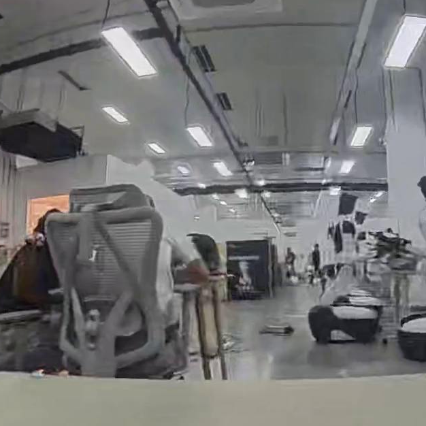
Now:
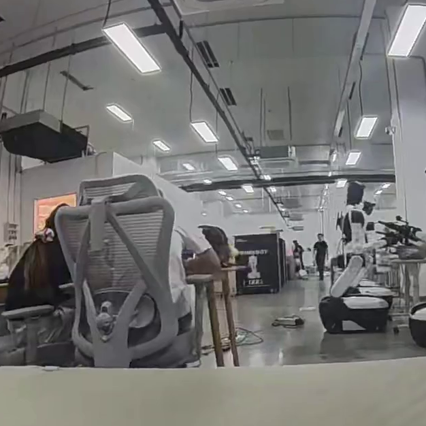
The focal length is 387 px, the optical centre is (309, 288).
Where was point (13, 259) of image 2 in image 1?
[3, 261]
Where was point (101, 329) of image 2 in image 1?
[88, 336]
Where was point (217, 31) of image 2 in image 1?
[214, 36]
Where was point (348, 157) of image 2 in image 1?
[341, 165]
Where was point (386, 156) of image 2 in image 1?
[379, 165]
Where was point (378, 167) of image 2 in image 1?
[371, 176]
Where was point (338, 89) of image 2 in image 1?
[334, 97]
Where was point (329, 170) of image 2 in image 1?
[323, 178]
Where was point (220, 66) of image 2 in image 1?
[217, 71]
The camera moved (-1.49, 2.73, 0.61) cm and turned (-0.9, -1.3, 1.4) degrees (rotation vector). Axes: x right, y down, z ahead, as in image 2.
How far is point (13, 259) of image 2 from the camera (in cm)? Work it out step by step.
In image 1: (3, 261)
Lens distortion: too large to triangulate
Depth ≈ 192.3 cm
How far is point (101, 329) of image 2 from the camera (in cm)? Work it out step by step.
In image 1: (88, 336)
Lens distortion: too large to triangulate
Depth ≈ 127.7 cm
